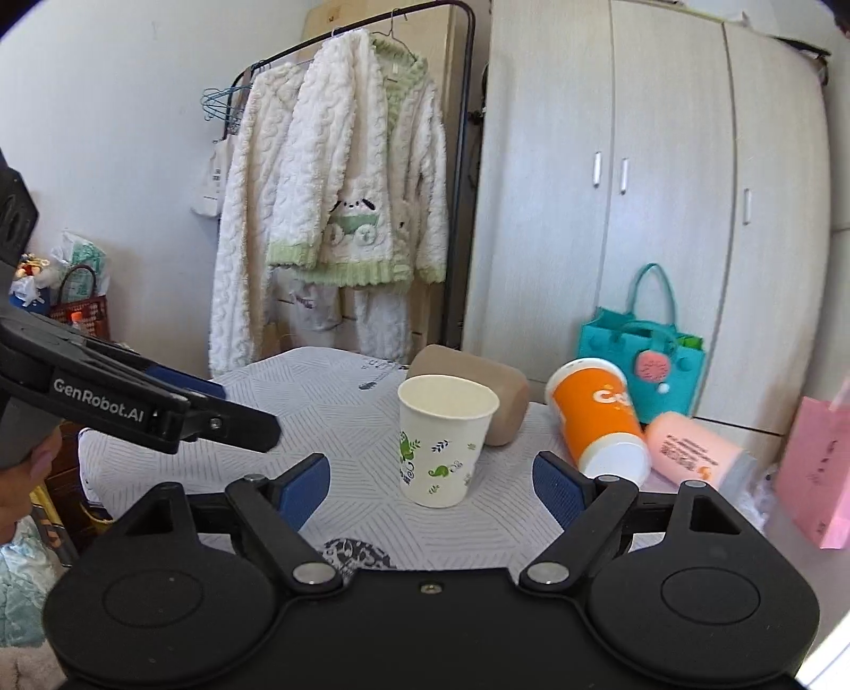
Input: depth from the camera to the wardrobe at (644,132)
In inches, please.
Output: 30.6 inches
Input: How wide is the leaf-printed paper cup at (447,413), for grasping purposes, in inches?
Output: 2.2 inches
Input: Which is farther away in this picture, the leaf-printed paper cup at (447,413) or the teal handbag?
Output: the teal handbag
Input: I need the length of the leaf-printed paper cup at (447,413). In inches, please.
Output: 3.8 inches
